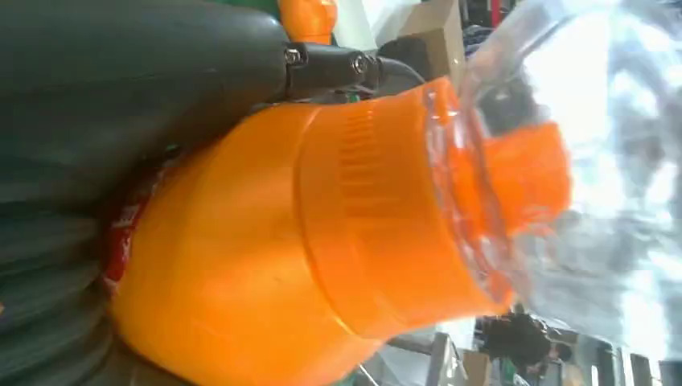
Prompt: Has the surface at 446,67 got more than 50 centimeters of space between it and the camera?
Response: Yes.

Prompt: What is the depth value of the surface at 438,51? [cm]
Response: Maybe 80.6 centimeters.

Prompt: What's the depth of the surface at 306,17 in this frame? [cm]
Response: That's 45.5 centimeters.

